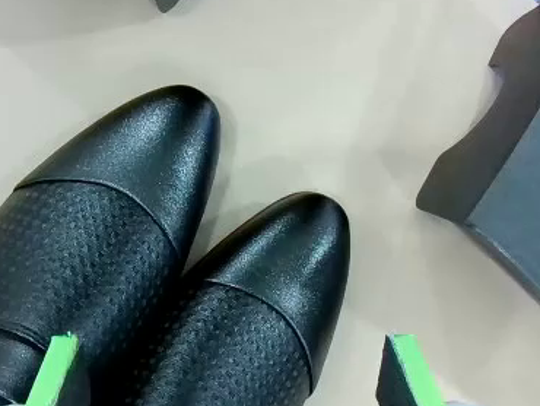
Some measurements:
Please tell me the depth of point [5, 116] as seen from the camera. The depth at point [5, 116] is 239 millimetres.
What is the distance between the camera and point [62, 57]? Looking through the camera, point [62, 57] is about 250 millimetres away.
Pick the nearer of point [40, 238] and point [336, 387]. Between point [40, 238] and point [336, 387], the lens is nearest to point [40, 238].
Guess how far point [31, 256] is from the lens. From where the picture was taken, point [31, 256] is about 182 millimetres away.
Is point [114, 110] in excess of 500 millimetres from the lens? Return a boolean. false
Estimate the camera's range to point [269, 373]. Looking through the camera, point [269, 373] is about 201 millimetres away.
